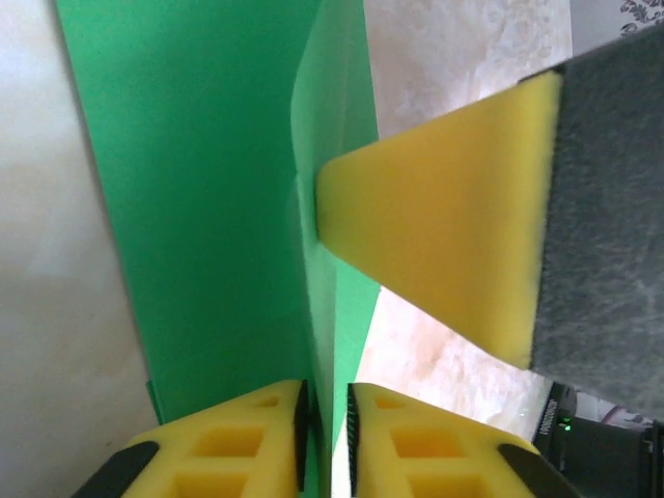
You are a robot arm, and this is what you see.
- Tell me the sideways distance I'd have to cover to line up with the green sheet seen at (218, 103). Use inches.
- Left 1.0 in.
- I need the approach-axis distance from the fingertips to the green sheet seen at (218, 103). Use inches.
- 1.1 in.
